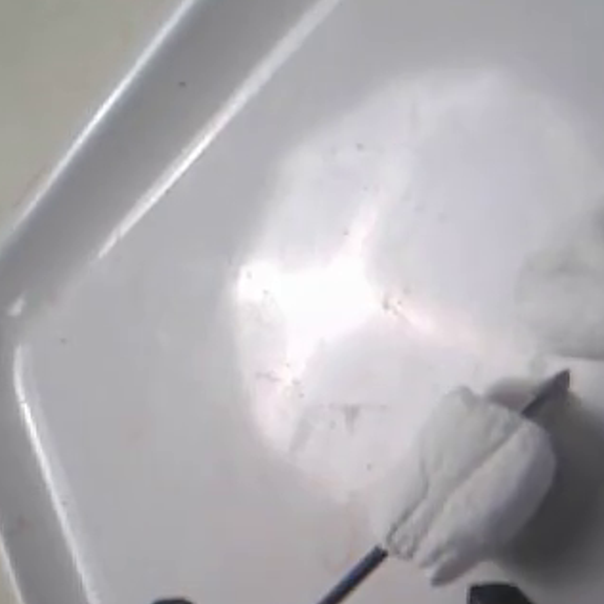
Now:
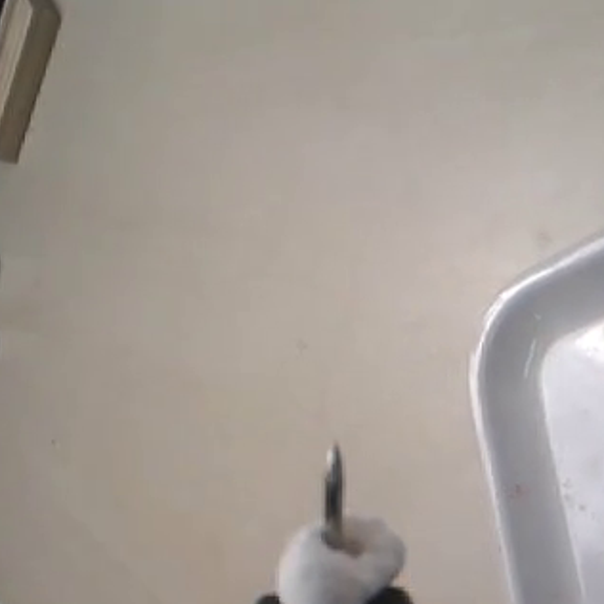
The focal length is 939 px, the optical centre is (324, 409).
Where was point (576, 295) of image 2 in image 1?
[17, 286]
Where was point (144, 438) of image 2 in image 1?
out of view
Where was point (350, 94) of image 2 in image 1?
out of view
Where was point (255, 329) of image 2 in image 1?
out of view
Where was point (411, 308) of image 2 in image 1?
out of view
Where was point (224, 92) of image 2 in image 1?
out of view
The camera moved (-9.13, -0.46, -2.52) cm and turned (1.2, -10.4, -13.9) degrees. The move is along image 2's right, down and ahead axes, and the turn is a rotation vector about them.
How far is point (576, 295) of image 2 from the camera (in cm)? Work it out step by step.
In image 1: (17, 286)
Lens distortion: small
Without the rotation = (17, 286) rotated by (-1.2, 10.4, 13.9) degrees = (230, 263)
Shift in x = 230 - 576 = -346 px
Pixels from centre = 230 - 324 = -94 px
Depth = (focal length * move right - pixels from centre * move ahead) / shift = (939 * (-9.13) - (-94) * (-2.52)) / (-346) = (-8573.07 - 236.88) / (-346) = -8809.95 / (-346) = 25.5 cm
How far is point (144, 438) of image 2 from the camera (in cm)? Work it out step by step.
In image 1: out of view, so can't triangulate
Depth ~ 48.3 cm
